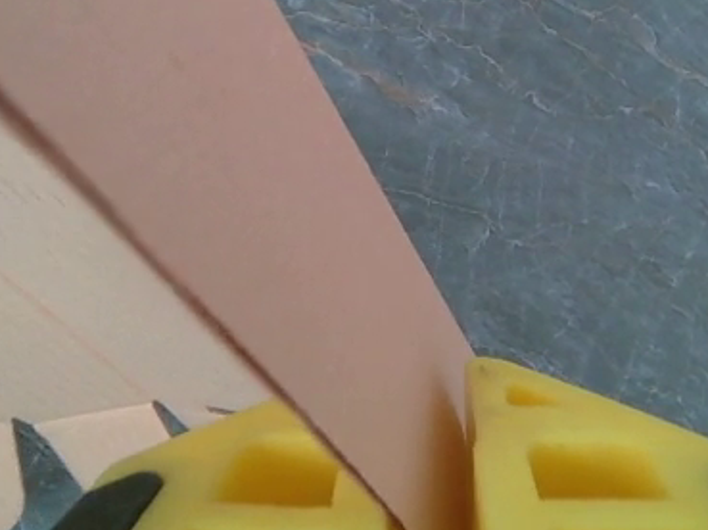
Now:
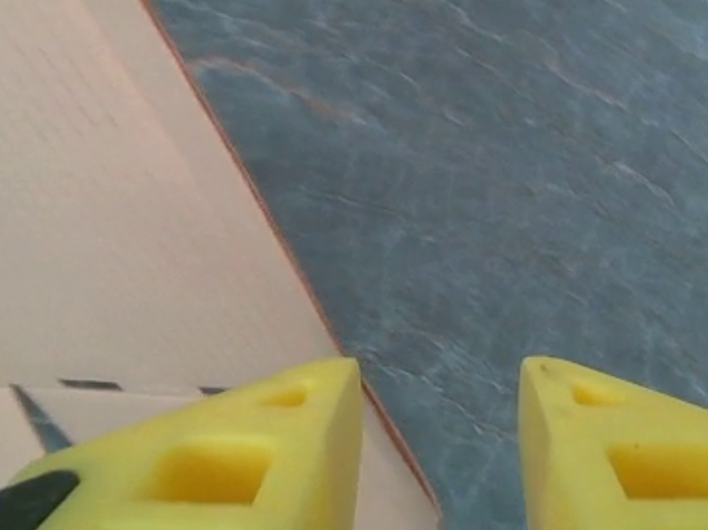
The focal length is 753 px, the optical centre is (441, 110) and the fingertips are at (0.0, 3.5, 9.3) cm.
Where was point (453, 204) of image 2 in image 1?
[543, 203]
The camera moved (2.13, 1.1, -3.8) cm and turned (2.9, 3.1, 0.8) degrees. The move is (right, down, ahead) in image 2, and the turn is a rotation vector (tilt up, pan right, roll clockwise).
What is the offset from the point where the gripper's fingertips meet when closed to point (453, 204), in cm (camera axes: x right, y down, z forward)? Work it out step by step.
Match in image 1: (543, 203)
Lens distortion: small
Without the rotation = (543, 203) rotated by (-2.9, -3.1, -0.8) degrees = (504, 240)
Parallax in x = 504 - 453 = 51 px
Pixels from centre = 504 - 441 = 63 px
Depth = (focal length · move right - pixels from centre · move ahead) / parallax = (753 · 2.13 - 63 · (-3.8)) / 51 = (1603.89 - (-239.4)) / 51 = 1843.29 / 51 = 36.1 cm
Right of the camera = (x - centre x) · depth / focal length = (453 - 441) · 36.1 / 753 = 0.6 cm
Down from the camera = (y - centre y) · depth / focal length = (204 - 110) · 36.1 / 753 = 4.5 cm
Offset = (right, down, depth) - fingertips = (0.6, 4.5, 36.1) - (0.0, 3.5, 9.3) = (0.6, 1.0, 26.8) cm
Is that point where the fingertips would close? no
